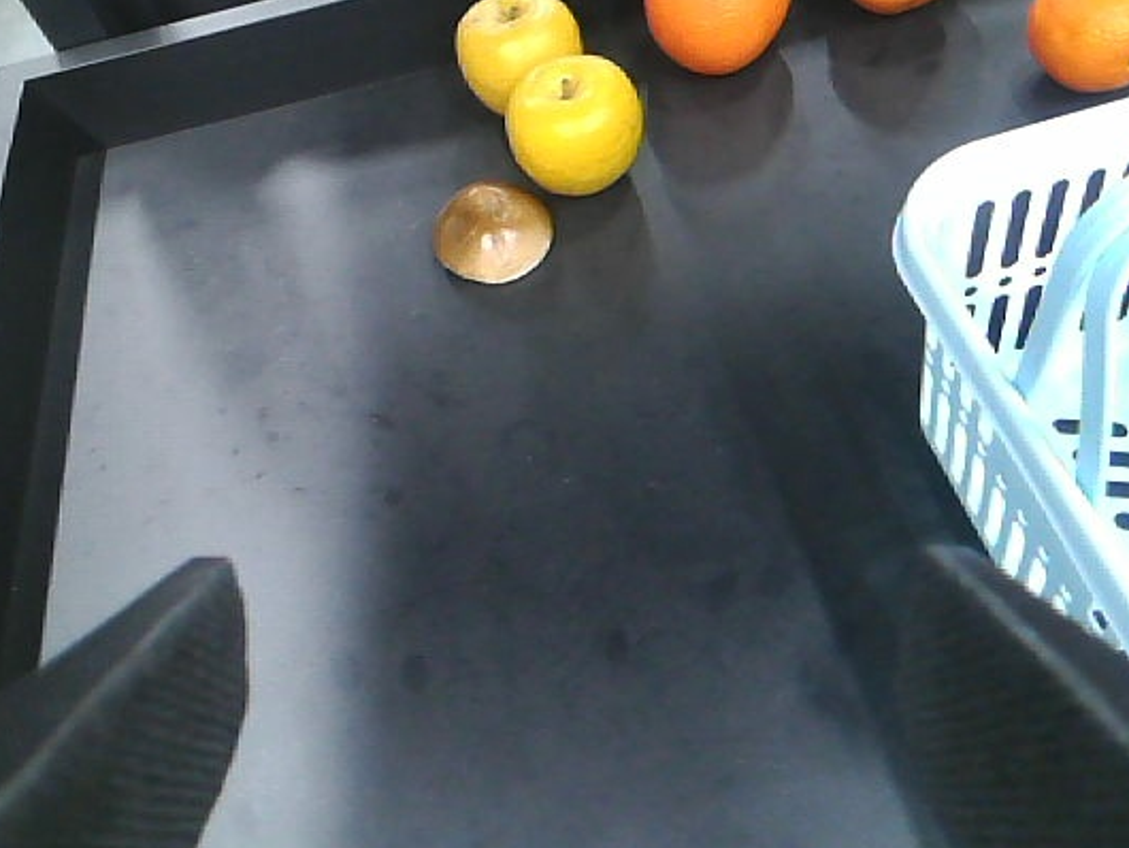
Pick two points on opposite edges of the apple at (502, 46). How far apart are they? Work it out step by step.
Actual size ≈ 7.7 cm
Opposite edges: (464, 77), (561, 1)
Size in pixels = √((561 - 464)² + (77 - 1)²) = 123 px
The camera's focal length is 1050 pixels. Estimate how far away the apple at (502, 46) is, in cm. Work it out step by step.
Depth = focal length × actual size / size in pixels = 1050 × 7.7 / 123 = 65.7 cm
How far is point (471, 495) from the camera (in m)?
0.532
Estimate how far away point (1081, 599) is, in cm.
36.0
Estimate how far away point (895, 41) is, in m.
0.690
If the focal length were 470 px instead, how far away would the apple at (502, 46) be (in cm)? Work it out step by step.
Depth = focal length × actual size / size in pixels = 470 × 7.7 / 123 = 29.4 cm
